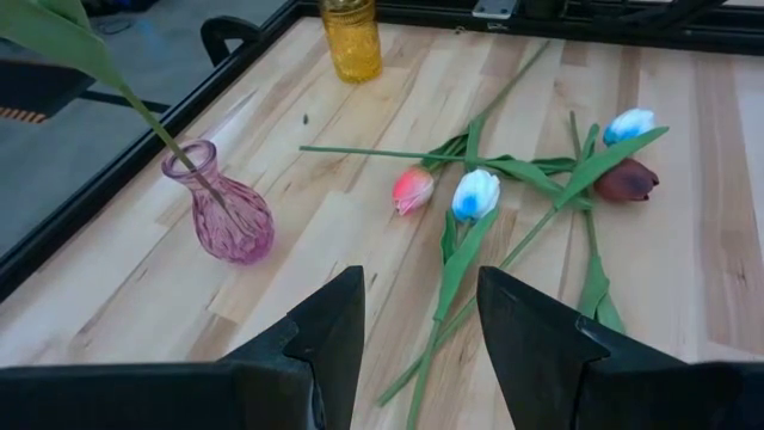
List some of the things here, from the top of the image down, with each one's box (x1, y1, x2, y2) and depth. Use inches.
- yellow glass jar: [320, 0, 382, 84]; 17.5 in
- green flower stem: [117, 85, 228, 213]; 7.2 in
- blue white artificial tulip: [603, 109, 655, 147]; 12.8 in
- pink glass vase: [161, 140, 275, 264]; 11.8 in
- dark red artificial tulip: [593, 158, 659, 202]; 12.2 in
- pink artificial tulip: [393, 166, 435, 215]; 13.1 in
- blue white artificial tulip: [452, 170, 500, 221]; 12.5 in
- green flower stem: [377, 207, 559, 406]; 11.5 in
- green flower stem: [407, 319, 442, 430]; 10.7 in

